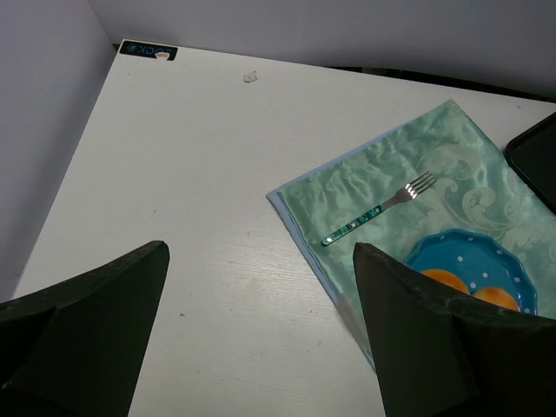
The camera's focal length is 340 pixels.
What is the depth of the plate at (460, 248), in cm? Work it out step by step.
True size ≈ 17.3 cm
Edge pixels: (422, 240), (534, 288)
Size in pixels = √((534 - 422)² + (288 - 240)²) = 122 px
Distance from the camera = focal length × true size / size in pixels = 340 × 17.3 / 122 = 48.2 cm
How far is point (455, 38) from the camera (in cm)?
58.6
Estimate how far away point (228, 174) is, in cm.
57.3
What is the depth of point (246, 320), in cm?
49.0
